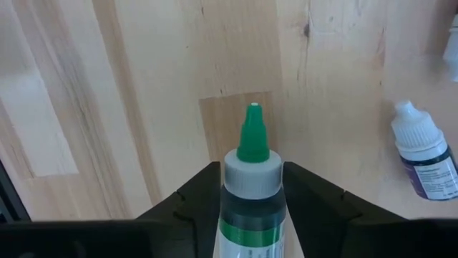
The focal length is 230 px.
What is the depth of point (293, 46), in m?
0.108
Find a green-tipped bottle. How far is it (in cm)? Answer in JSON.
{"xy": [252, 178], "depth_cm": 9.6}
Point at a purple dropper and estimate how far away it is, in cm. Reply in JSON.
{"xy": [424, 155], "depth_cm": 10.0}
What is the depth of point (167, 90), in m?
0.122
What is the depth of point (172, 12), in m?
0.109
